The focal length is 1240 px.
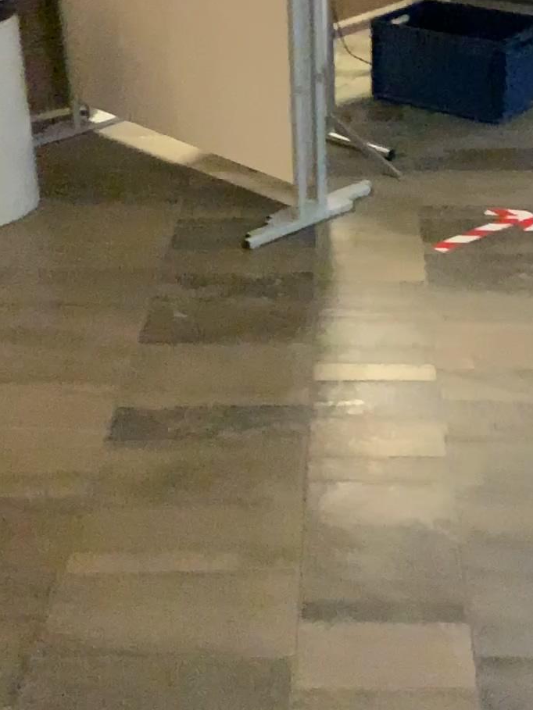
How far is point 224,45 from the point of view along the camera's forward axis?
3710mm

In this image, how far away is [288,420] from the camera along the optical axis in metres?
2.88

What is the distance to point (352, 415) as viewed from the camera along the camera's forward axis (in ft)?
9.45

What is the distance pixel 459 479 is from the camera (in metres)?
2.64

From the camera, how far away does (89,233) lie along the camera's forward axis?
381cm

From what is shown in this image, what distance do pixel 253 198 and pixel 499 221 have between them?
2.60ft

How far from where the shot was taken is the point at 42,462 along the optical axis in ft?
9.08

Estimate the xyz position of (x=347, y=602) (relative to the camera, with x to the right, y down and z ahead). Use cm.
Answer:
(15, 44, 233)

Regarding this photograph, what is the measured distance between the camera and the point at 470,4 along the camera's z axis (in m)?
4.72

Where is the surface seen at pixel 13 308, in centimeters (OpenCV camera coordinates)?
(-68, -12, 340)

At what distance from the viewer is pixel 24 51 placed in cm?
446

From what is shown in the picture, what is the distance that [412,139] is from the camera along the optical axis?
4.34m

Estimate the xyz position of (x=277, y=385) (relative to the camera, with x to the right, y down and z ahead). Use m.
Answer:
(0.03, 0.07, 3.00)
